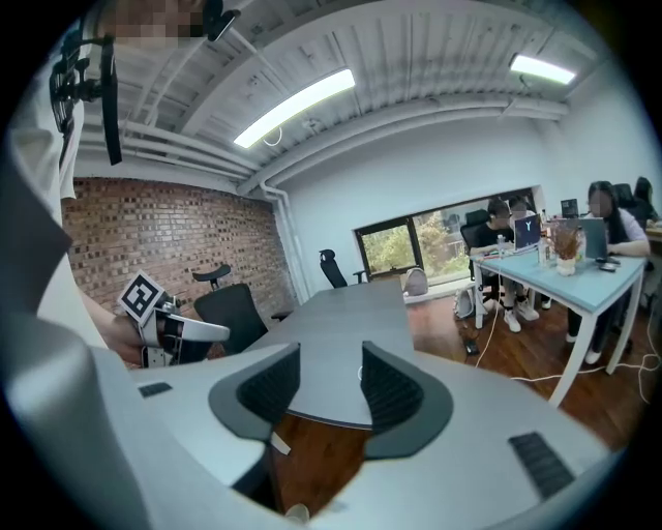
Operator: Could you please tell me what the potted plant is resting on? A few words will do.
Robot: The light blue table
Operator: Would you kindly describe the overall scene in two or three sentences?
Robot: This is a wide, fisheye view of an office-like room with a brick wall, white walls, a wooden floor and bright ceiling lights. Dark gripper jaws are in the foreground in front of a long grey table, with office chairs nearby. On the right, several people sit around a light blue table with laptops on it.
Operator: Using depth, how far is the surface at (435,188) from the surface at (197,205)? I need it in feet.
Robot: 10.6ft
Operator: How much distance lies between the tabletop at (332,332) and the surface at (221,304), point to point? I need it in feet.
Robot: 3.1ft
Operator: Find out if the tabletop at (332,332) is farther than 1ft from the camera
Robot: yes
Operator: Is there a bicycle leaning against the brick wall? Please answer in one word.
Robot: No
